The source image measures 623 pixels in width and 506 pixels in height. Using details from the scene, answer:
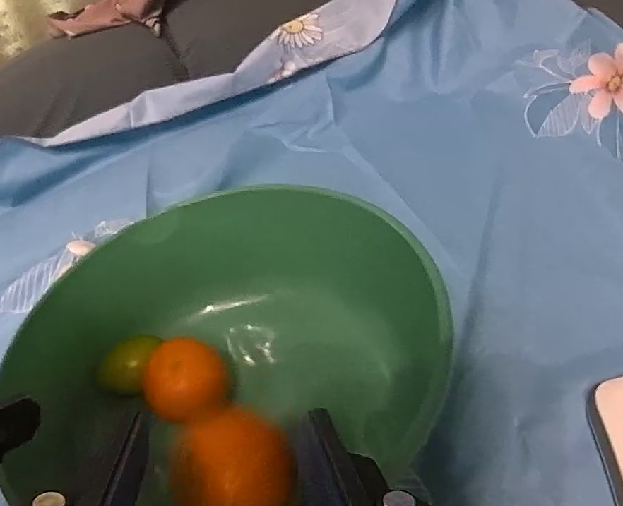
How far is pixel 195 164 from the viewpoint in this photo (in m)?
0.449

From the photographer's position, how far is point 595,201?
31.9 cm

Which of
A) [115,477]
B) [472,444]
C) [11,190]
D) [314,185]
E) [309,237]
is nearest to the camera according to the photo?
[115,477]

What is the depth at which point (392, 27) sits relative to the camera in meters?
0.507

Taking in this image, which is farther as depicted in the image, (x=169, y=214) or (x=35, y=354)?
(x=169, y=214)

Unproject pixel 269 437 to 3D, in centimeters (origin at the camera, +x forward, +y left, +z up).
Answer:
(17.0, 1.6, -7.7)

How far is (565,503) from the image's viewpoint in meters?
0.150

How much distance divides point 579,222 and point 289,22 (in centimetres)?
41.1

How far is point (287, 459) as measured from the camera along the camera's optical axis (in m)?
0.167

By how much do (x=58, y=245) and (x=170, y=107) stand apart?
0.818ft

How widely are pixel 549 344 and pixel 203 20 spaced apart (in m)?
0.568

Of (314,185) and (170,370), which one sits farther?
(314,185)

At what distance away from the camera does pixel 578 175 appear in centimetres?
35.0

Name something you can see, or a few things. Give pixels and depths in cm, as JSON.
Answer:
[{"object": "blurred orange", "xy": [233, 473], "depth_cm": 15.2}, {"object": "lime", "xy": [128, 364], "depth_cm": 22.0}, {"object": "bowl", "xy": [371, 248], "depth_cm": 21.0}]

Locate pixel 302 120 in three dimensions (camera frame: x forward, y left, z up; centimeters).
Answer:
(45.5, 0.6, 14.3)

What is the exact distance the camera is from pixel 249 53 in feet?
1.774

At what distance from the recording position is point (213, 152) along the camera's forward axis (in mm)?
462

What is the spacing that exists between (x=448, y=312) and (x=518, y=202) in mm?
225
